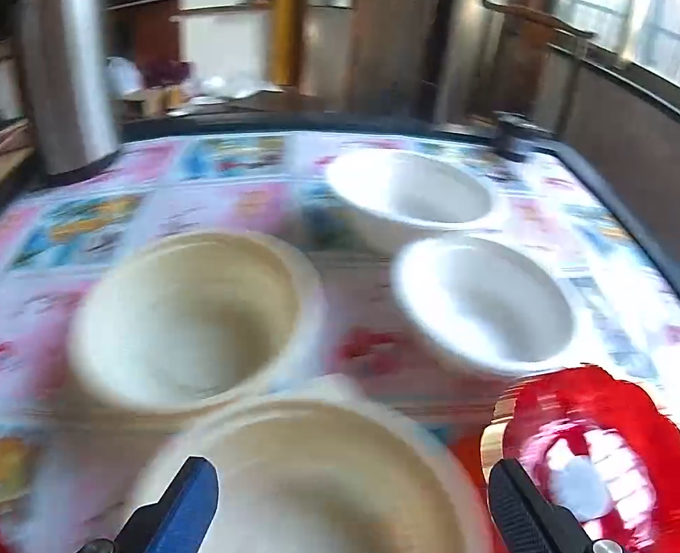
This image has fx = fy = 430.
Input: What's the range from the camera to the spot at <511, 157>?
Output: I'd say 56.9 cm.
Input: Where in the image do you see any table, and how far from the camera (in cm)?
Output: <623, 239>, 43.4 cm
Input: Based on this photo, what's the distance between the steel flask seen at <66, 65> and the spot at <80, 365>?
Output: Roughly 39.7 cm.
